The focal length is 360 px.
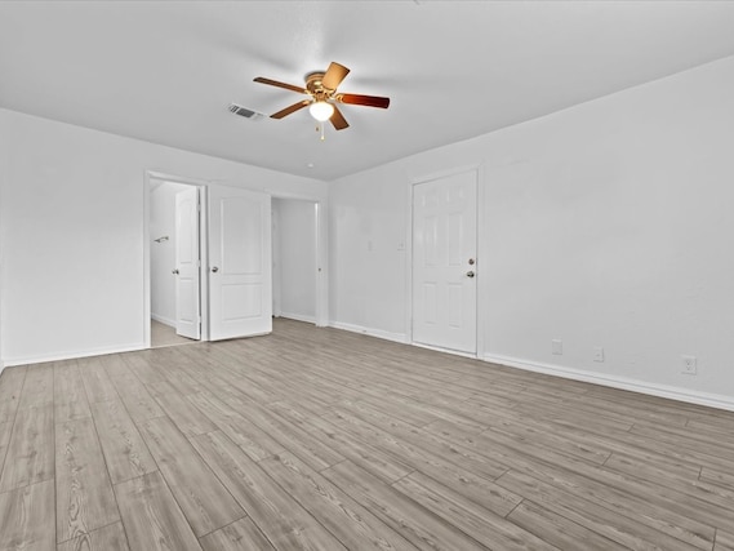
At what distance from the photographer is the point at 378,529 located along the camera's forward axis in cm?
137

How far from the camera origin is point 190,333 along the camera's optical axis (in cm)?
502

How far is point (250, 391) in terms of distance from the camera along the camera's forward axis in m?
2.88

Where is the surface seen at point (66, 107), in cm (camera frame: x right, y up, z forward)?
(-287, 160, 334)

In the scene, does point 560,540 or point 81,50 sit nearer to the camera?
point 560,540

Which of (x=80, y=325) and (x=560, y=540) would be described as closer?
(x=560, y=540)

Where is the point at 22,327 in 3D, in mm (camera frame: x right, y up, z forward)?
(-3437, -514, 3481)

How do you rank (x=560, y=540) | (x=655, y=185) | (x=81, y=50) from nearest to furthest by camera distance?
(x=560, y=540), (x=81, y=50), (x=655, y=185)

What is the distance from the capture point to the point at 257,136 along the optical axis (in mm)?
4044

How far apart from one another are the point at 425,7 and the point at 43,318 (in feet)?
14.5

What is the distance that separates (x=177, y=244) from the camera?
17.6 ft

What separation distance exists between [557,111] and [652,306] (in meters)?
1.92

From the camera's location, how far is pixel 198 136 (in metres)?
4.04

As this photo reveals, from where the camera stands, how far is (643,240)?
9.86ft

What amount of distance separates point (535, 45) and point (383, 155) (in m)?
2.51

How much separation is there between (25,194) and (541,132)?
516 centimetres

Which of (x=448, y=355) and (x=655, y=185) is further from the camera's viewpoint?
(x=448, y=355)

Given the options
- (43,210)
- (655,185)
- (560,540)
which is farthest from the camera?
(43,210)

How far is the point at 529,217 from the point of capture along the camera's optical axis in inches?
144

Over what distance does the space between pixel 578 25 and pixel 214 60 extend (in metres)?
2.41

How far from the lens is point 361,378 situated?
329cm

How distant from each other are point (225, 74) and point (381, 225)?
2.93 meters

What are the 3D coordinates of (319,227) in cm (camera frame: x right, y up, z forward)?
(-83, 82, 617)
